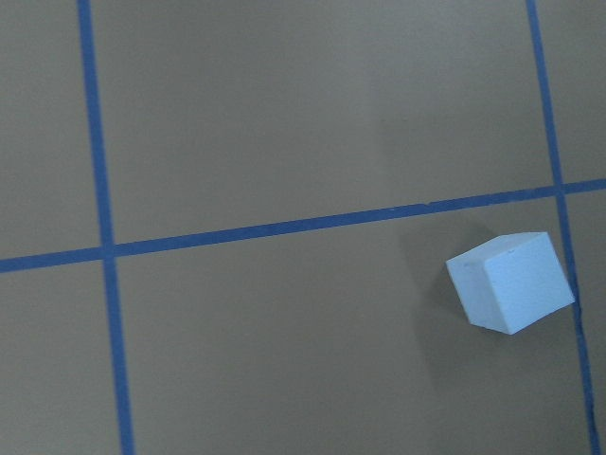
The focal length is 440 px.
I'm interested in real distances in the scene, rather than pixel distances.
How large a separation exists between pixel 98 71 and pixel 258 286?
0.667ft

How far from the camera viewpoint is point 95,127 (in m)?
0.328

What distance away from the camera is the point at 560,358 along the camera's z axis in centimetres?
39.7

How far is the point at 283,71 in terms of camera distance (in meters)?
0.356

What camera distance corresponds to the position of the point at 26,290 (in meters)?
0.317

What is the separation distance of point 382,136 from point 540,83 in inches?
6.39

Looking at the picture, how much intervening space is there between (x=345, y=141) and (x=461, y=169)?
0.107m

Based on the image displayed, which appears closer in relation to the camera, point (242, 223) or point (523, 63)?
point (242, 223)

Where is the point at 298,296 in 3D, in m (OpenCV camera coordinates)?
(-0.003, 0.054, 0.354)

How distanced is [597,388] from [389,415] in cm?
20.5

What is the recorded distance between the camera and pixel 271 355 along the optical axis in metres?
0.348

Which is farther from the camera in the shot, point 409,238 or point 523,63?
point 523,63

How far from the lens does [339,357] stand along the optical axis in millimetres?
358

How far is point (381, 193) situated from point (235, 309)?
0.152 meters

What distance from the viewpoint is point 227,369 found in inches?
13.45

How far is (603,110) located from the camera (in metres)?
0.412

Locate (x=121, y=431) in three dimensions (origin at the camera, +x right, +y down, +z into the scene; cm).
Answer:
(-13.5, 15.1, 32.6)

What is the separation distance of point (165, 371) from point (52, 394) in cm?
8.0

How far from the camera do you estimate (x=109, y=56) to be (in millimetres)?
332

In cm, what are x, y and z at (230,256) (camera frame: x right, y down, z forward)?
(-5.7, 2.1, 34.5)

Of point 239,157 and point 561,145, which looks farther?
point 561,145
